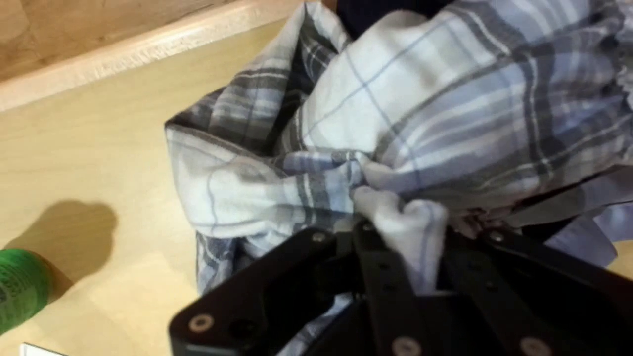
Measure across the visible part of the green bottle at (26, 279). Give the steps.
Physical size ≈ 6.0 cm
Edges: (26, 250), (26, 320)
Apparent size = 320 - 250 = 70 px
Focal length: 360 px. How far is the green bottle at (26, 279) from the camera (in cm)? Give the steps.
Distance = focal length · physical size / apparent size = 360 · 6.0 / 70 = 30.9 cm
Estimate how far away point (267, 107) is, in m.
0.190
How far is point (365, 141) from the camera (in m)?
0.156
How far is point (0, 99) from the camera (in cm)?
30.4
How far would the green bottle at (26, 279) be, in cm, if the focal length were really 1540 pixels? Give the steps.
Distance = focal length · physical size / apparent size = 1540 · 6.0 / 70 = 132.0 cm
